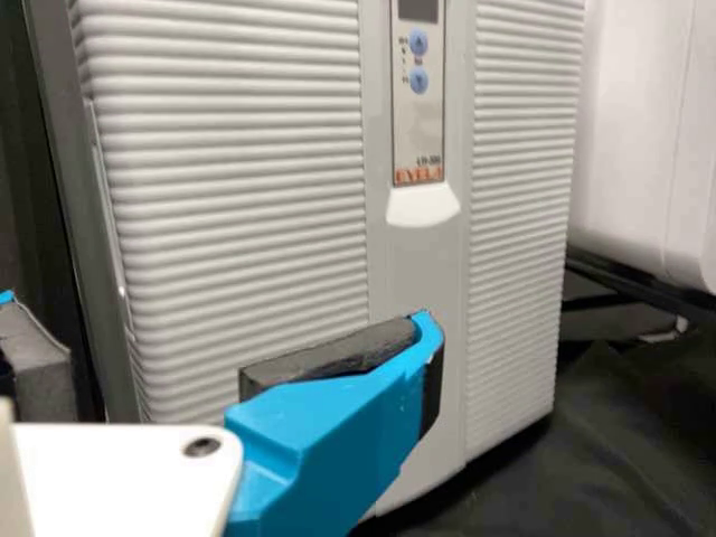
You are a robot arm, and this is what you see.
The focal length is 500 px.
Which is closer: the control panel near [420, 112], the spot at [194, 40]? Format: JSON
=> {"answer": "spot at [194, 40]"}
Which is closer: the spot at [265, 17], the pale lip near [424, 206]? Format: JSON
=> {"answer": "spot at [265, 17]"}
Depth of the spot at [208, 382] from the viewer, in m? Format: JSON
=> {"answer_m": 0.238}
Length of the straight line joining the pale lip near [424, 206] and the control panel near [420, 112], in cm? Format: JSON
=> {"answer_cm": 5.0}
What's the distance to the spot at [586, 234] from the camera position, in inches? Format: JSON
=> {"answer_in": 15.6}
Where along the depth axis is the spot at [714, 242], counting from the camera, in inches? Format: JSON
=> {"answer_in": 11.7}
